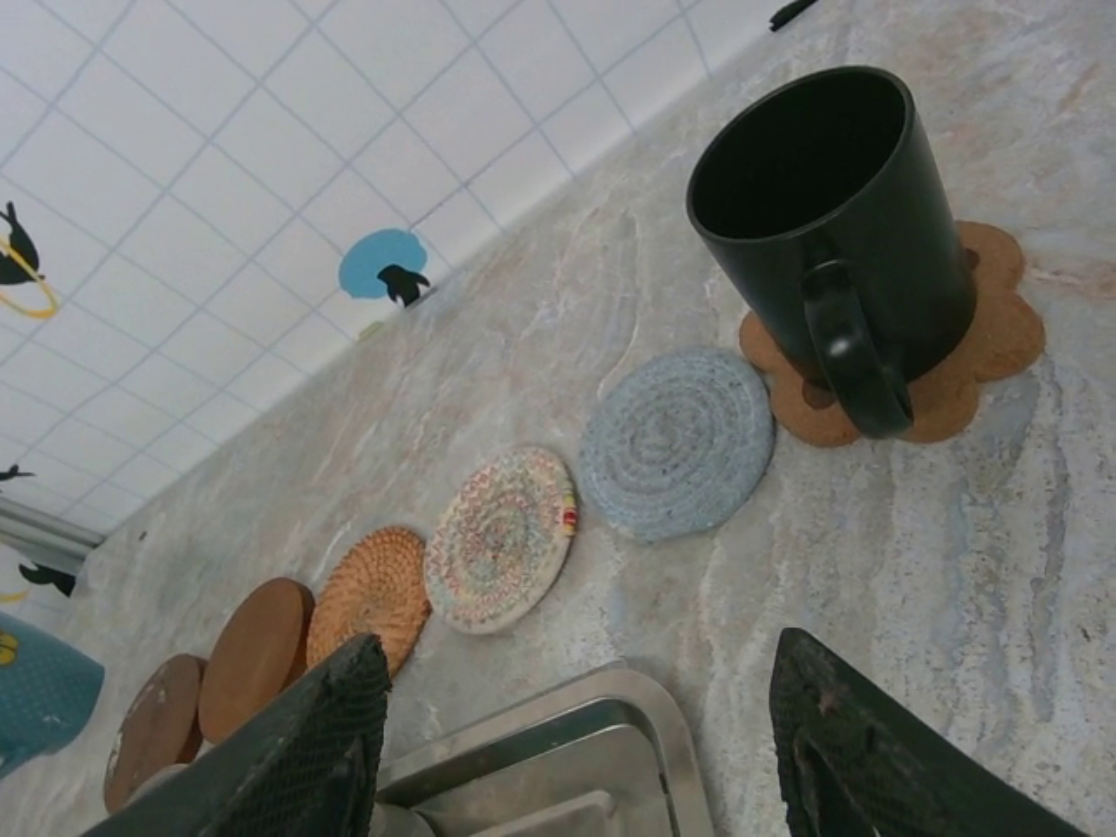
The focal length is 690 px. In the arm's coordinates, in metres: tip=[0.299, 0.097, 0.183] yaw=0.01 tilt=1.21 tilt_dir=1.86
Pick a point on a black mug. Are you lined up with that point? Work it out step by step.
Black mug: pixel (815, 199)
Going straight down, the gripper lands at: (922, 820)
Gap right in the picture: about 0.038 m (measured in the arm's xy plane; from this camera angle, the point appears left of the landing spot)
Gap up in the picture: about 0.212 m
Picture right, in the arm's axes = (cos(yaw), sin(yaw)) = (cos(0.01), sin(0.01)) = (1.000, 0.010)
Picture up, in the arm's axes = (-sin(yaw), cos(yaw)) = (-0.010, 1.000)
Move = gap right * picture right + gap up * picture up = 0.038 * (1.000, 0.010) + 0.212 * (-0.010, 1.000) = (0.036, 0.212) m
Target = tip + move = (0.299, 0.097) + (0.036, 0.212) = (0.335, 0.309) m
Length of the move = sqrt(0.036^2 + 0.212^2) = 0.215 m
Lined up (within 0.02 m)? 0.215 >= 0.02, so no
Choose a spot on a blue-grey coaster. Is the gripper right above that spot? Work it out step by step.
Blue-grey coaster: pixel (675, 445)
Going straight down, the gripper lands at: (922, 820)
Gap right in the picture: about -0.063 m
Gap up in the picture: about 0.162 m
Picture right, in the arm's axes = (cos(yaw), sin(yaw)) = (cos(0.01), sin(0.01)) = (1.000, 0.010)
Picture up, in the arm's axes = (-sin(yaw), cos(yaw)) = (-0.010, 1.000)
Move = gap right * picture right + gap up * picture up = -0.063 * (1.000, 0.010) + 0.162 * (-0.010, 1.000) = (-0.065, 0.161) m
Target = tip + move = (0.299, 0.097) + (-0.065, 0.161) = (0.234, 0.258) m
Length of the move = sqrt((-0.065)^2 + 0.161^2) = 0.174 m
Lined up (within 0.02 m)? 0.174 >= 0.02, so no
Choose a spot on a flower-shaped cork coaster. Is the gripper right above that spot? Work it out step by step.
Flower-shaped cork coaster: pixel (1005, 339)
Going straight down, the gripper lands at: (922, 820)
Gap right in the picture: about 0.078 m
Gap up in the picture: about 0.152 m
Picture right, in the arm's axes = (cos(yaw), sin(yaw)) = (cos(0.01), sin(0.01)) = (1.000, 0.010)
Picture up, in the arm's axes = (-sin(yaw), cos(yaw)) = (-0.010, 1.000)
Move = gap right * picture right + gap up * picture up = 0.078 * (1.000, 0.010) + 0.152 * (-0.010, 1.000) = (0.076, 0.153) m
Target = tip + move = (0.299, 0.097) + (0.076, 0.153) = (0.375, 0.250) m
Length of the move = sqrt(0.076^2 + 0.153^2) = 0.171 m
Lined up (within 0.02 m)? 0.171 >= 0.02, so no
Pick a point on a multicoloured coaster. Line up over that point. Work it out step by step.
Multicoloured coaster: pixel (497, 548)
Going straight down, the gripper lands at: (922, 820)
Gap right in the picture: about -0.173 m
Gap up in the picture: about 0.141 m
Picture right, in the arm's axes = (cos(yaw), sin(yaw)) = (cos(0.01), sin(0.01)) = (1.000, 0.010)
Picture up, in the arm's axes = (-sin(yaw), cos(yaw)) = (-0.010, 1.000)
Move = gap right * picture right + gap up * picture up = -0.173 * (1.000, 0.010) + 0.141 * (-0.010, 1.000) = (-0.174, 0.139) m
Target = tip + move = (0.299, 0.097) + (-0.174, 0.139) = (0.125, 0.236) m
Length of the move = sqrt((-0.174)^2 + 0.139^2) = 0.223 m
Lined up before the move (within 0.02 m)? 0.223 >= 0.02, so no
